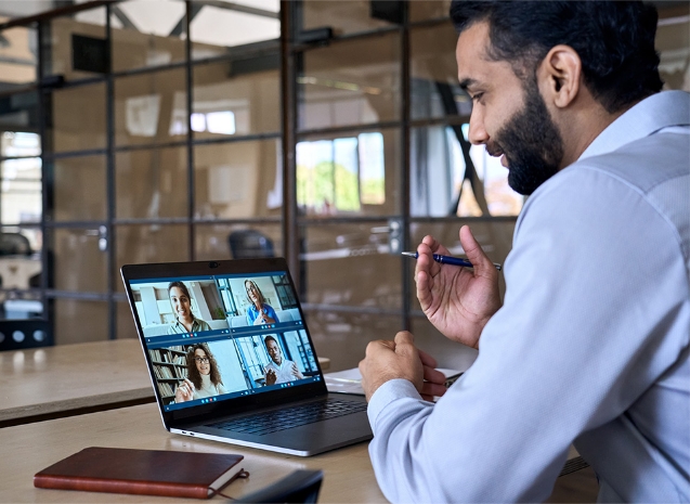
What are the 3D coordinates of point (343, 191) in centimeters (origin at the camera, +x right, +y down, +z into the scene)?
(-1, -34, 478)

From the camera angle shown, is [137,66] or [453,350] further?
[137,66]

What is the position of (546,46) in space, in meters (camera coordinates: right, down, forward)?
(0.25, -0.26, 1.06)

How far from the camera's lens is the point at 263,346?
151 centimetres

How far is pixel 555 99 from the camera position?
1078 millimetres

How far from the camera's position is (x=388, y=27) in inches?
176

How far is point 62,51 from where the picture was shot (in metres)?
6.58

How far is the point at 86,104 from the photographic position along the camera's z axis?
6.38 meters

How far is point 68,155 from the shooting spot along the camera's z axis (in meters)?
6.53

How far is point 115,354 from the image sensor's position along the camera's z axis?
7.62 feet

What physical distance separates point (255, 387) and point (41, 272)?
5724 millimetres

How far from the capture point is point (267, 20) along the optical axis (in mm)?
5109

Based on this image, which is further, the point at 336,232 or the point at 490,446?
the point at 336,232

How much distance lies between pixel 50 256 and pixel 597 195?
6.35m

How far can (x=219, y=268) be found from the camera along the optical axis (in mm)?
1518

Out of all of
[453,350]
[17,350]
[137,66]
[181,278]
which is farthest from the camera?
[137,66]

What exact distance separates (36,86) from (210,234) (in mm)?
2333

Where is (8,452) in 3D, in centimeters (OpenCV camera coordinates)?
(-51, 30, 127)

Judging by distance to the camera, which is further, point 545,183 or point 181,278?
point 181,278

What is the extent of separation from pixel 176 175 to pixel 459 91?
232 centimetres

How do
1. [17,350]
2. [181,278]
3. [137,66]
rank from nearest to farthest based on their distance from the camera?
[181,278] → [17,350] → [137,66]

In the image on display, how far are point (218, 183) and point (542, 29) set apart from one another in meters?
4.54

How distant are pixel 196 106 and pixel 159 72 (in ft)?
1.56
